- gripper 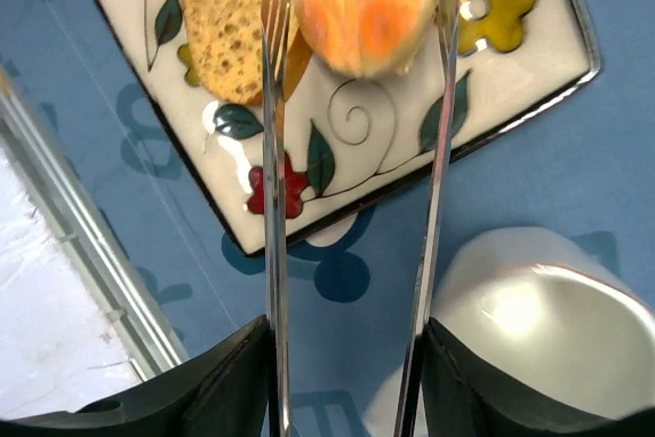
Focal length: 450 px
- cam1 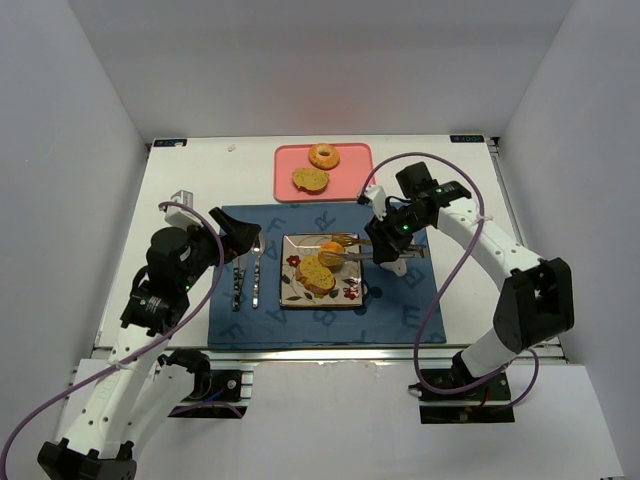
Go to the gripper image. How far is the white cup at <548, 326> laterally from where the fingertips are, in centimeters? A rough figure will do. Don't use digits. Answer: right: eleven centimetres
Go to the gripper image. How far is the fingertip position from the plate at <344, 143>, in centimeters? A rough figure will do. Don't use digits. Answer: thirteen centimetres
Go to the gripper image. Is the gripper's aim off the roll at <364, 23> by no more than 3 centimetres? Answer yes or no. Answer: no
